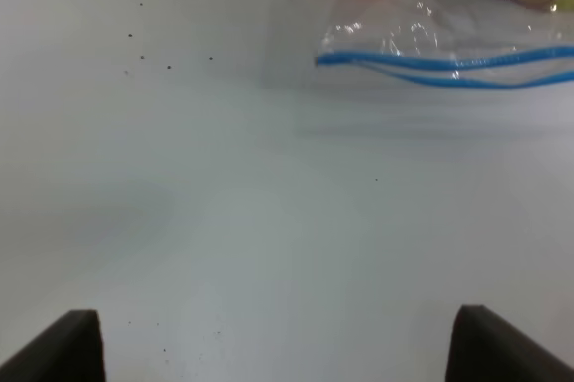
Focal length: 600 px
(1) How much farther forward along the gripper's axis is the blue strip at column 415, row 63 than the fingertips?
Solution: 0.370m
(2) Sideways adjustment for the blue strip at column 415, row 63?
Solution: 0.118m to the right
